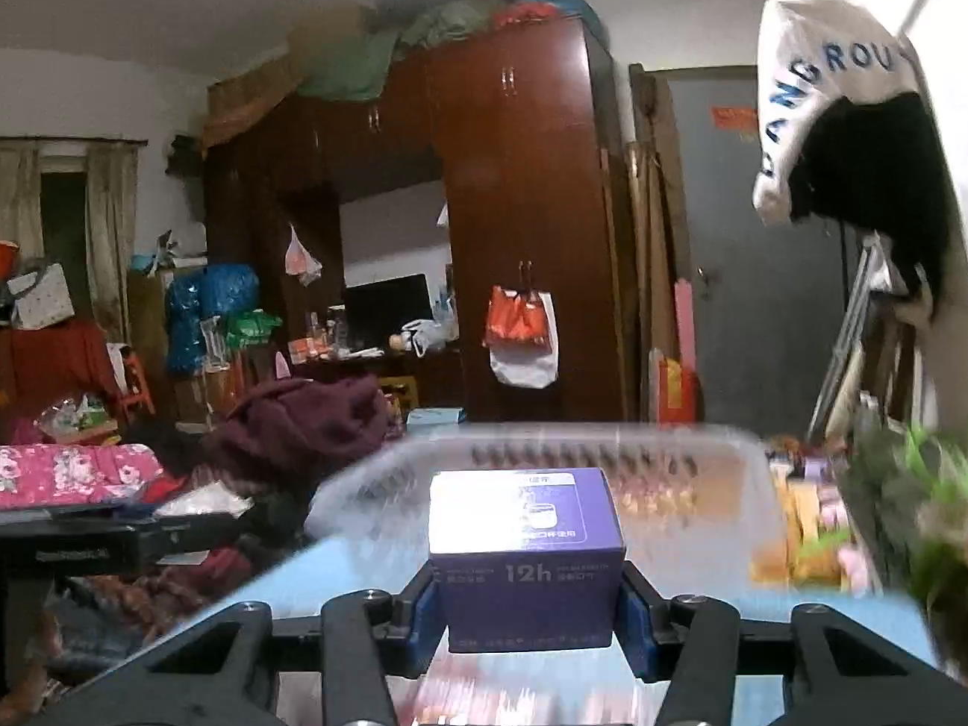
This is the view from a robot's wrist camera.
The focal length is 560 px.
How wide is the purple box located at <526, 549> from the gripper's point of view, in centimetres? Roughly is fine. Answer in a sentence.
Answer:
To fit around the purple box located at <526, 549>, the fingers should spread 4 cm.
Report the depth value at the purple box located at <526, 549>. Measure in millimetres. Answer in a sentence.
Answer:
From where the picture was taken, the purple box located at <526, 549> is about 114 mm away.
